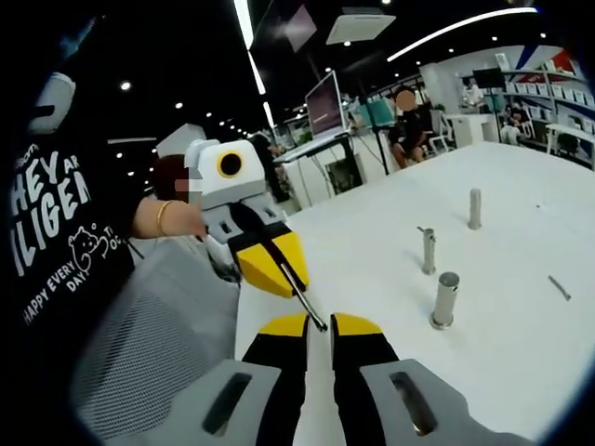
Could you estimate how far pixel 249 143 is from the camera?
0.182 m

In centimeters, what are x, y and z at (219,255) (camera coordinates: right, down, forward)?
(-7.6, 2.5, 15.2)

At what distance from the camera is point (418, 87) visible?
3897 millimetres

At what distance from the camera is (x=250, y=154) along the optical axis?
18.5 centimetres

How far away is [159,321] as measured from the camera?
7.19 inches

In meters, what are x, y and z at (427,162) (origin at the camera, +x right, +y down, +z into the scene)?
(0.428, -0.236, 0.605)

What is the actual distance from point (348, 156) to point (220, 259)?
0.844 meters

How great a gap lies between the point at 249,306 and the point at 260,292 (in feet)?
0.109

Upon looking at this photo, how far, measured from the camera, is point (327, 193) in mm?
2144

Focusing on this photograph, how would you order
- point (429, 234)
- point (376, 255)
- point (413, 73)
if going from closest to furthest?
point (429, 234) → point (376, 255) → point (413, 73)

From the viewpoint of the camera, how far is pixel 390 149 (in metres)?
2.107

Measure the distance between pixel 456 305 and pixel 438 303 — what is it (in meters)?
0.048

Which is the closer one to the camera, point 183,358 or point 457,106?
point 183,358

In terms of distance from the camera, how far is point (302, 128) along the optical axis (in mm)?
4774

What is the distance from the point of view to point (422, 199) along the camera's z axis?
392mm

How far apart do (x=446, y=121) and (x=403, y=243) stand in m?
3.715

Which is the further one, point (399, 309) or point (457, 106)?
point (457, 106)
